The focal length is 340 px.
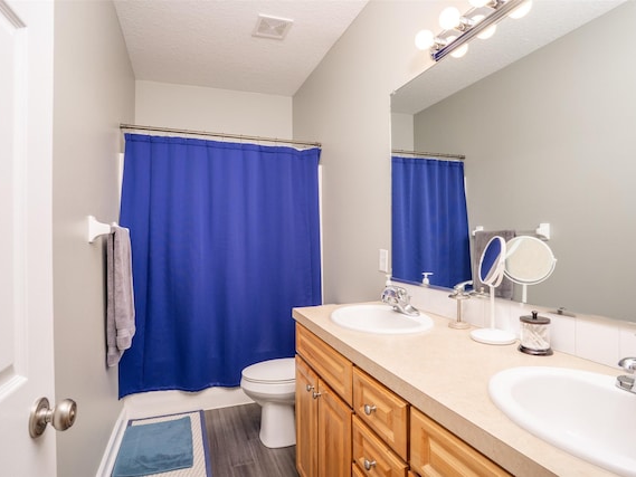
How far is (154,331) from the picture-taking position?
221 cm

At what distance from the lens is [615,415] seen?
747 mm

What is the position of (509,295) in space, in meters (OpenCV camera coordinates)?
(0.66, 0.20, 1.20)

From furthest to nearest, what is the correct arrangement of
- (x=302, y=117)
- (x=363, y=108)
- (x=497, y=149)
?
(x=302, y=117), (x=363, y=108), (x=497, y=149)

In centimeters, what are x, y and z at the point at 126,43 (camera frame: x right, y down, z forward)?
(-128, -131, 221)

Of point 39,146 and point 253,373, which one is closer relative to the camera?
point 39,146

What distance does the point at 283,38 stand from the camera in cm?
223

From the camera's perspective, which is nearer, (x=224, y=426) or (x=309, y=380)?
(x=309, y=380)

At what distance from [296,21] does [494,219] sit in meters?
1.68

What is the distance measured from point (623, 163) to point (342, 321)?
3.40 feet

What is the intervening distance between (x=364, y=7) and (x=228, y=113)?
147 cm

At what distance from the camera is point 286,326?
2.55 m

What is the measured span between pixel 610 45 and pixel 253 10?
1.74 m

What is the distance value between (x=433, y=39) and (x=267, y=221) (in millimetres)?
1557

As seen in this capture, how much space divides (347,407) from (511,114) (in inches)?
45.4

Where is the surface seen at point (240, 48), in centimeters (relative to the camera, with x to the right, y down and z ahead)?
(-54, -132, 232)

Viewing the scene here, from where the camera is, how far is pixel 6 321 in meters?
0.49

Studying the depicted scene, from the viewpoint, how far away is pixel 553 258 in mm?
1053

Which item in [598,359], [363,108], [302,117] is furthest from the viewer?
[302,117]

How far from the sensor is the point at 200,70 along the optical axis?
2596 mm

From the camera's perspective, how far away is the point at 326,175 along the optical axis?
2.52 metres

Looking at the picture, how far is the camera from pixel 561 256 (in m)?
1.03
